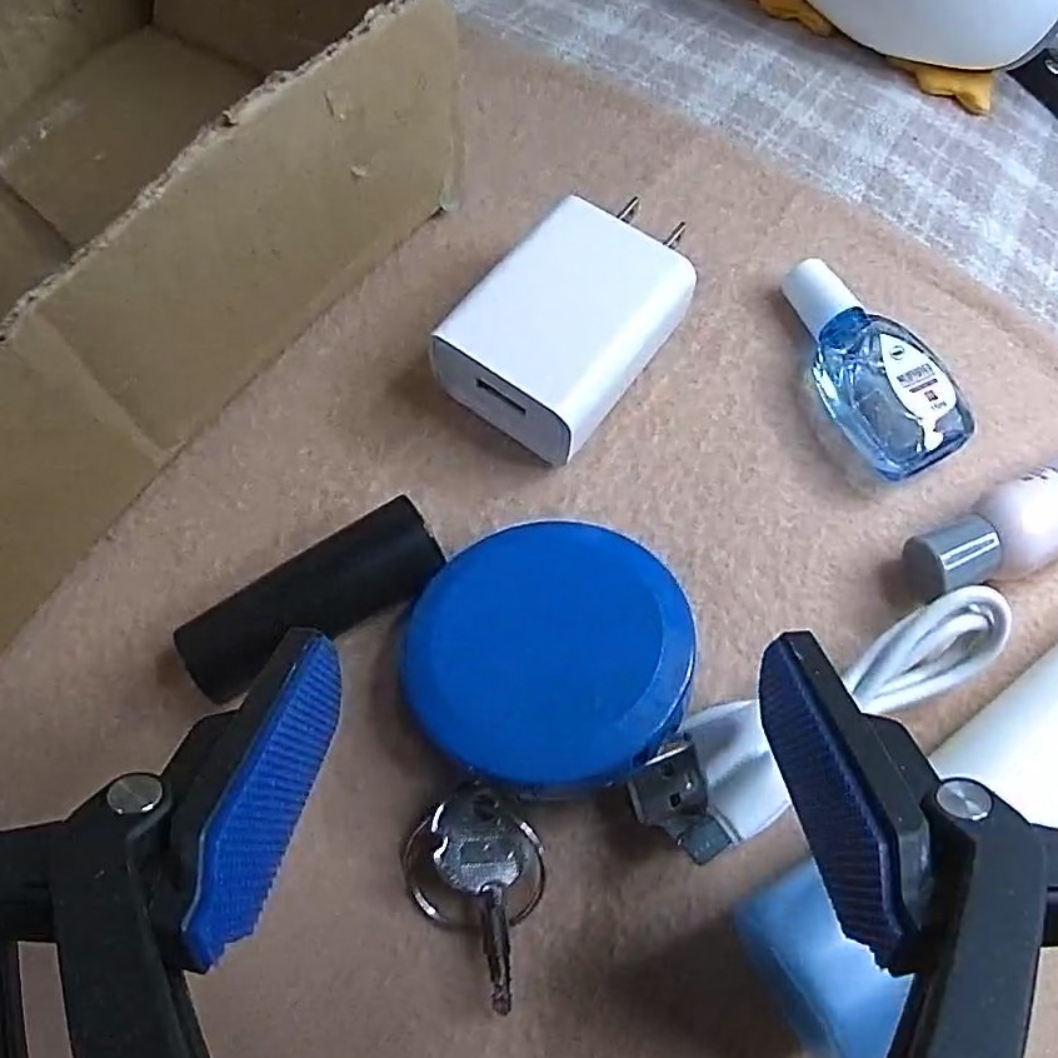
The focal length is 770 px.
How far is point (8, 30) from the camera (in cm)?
18.1
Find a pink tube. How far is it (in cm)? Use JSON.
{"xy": [1032, 524], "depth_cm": 13.8}
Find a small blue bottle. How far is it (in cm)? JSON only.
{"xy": [882, 387], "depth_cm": 15.3}
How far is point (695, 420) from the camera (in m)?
0.165
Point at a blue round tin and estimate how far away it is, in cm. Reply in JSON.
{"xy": [547, 655], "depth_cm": 12.4}
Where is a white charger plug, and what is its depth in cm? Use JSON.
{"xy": [563, 345], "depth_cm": 14.6}
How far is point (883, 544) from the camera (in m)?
0.153
